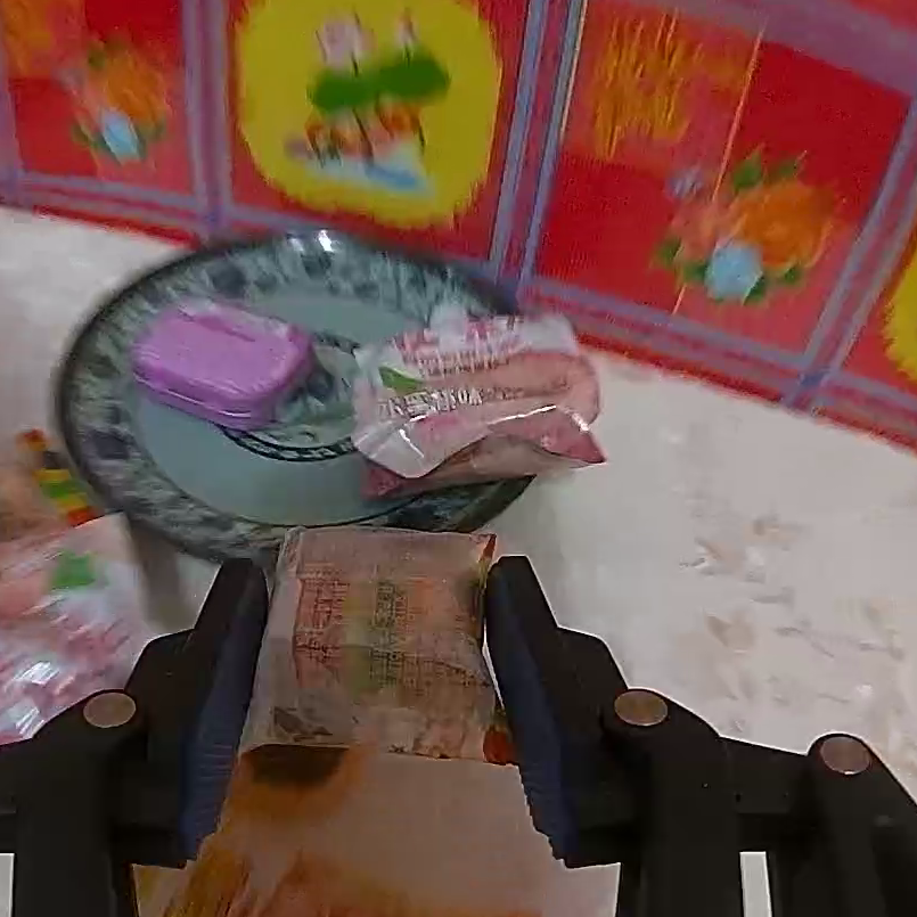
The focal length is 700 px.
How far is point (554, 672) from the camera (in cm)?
8.6
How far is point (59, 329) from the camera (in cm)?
27.2
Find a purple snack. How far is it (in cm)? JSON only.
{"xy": [226, 361], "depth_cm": 23.2}
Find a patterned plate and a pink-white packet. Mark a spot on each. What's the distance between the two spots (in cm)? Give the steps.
Patterned plate: at (106, 430), depth ≈ 21.9 cm
Pink-white packet: at (482, 395), depth ≈ 19.0 cm
Difference in the image plane ≈ 11.9 cm
Depth difference = 21.9 − 19.0 = 2.9 cm
Straight-line distance = √(difference in the image plane² + depth difference²) = √(11.9² + 2.9²) = 12.2 cm
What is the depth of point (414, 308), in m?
0.287
